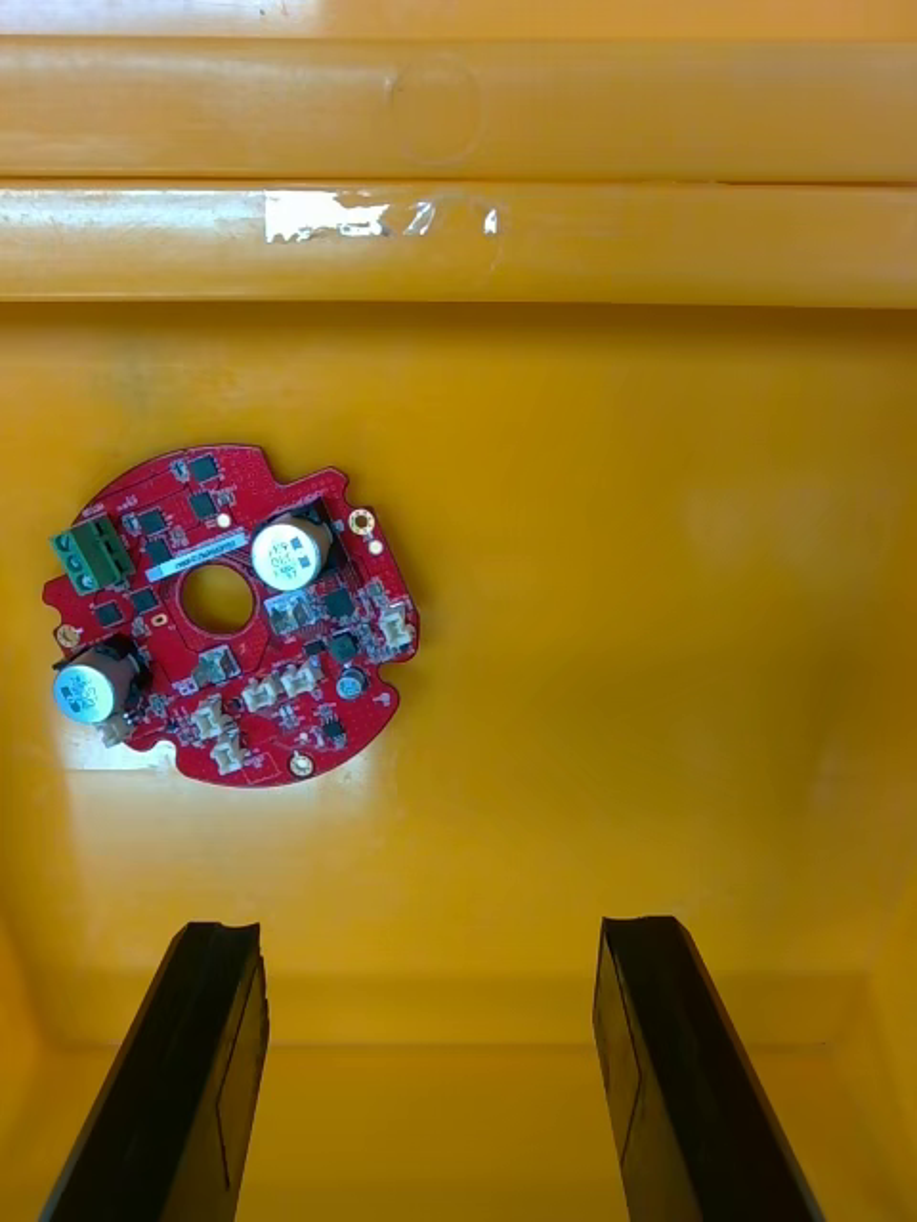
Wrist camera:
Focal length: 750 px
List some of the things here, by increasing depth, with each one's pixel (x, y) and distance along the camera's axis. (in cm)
- yellow plastic bin: [608, 319], 16.5 cm
- red circuit board: [300, 690], 19.3 cm

